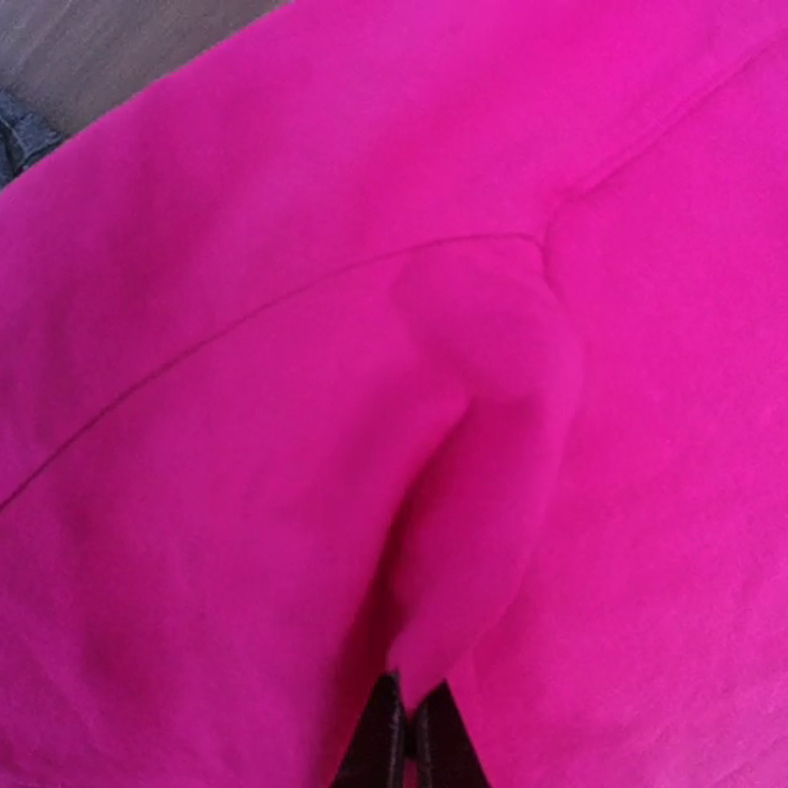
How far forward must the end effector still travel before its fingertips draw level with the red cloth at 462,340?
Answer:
Close to 44 mm.
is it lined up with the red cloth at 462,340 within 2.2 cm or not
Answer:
no
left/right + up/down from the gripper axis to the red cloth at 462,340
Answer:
Shift 10 mm to the right and 54 mm up.
